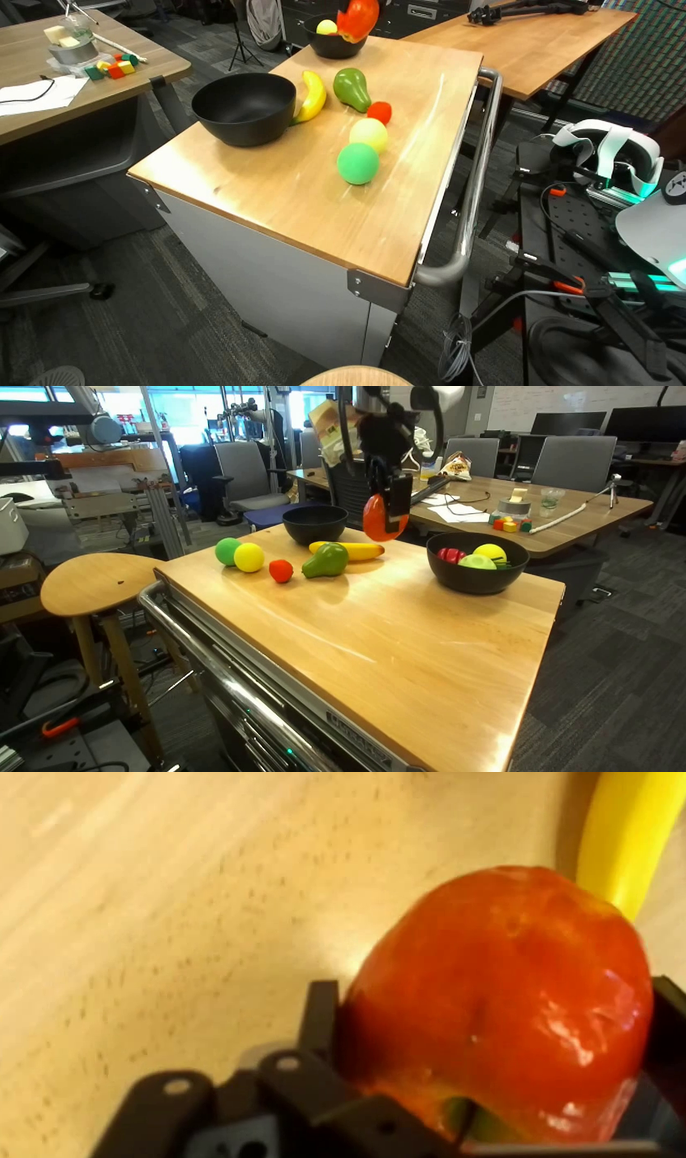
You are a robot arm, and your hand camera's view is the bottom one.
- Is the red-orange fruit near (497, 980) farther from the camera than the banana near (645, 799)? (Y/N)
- N.
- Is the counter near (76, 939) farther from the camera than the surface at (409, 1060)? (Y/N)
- Y.
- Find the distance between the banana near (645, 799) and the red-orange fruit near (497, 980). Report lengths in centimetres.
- roughly 15.3 centimetres
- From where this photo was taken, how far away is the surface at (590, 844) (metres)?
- It's roughly 0.250 metres from the lens.
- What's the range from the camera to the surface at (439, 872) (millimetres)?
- It's roughly 270 millimetres from the lens.
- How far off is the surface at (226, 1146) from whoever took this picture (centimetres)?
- Somewhere near 10.5 centimetres.
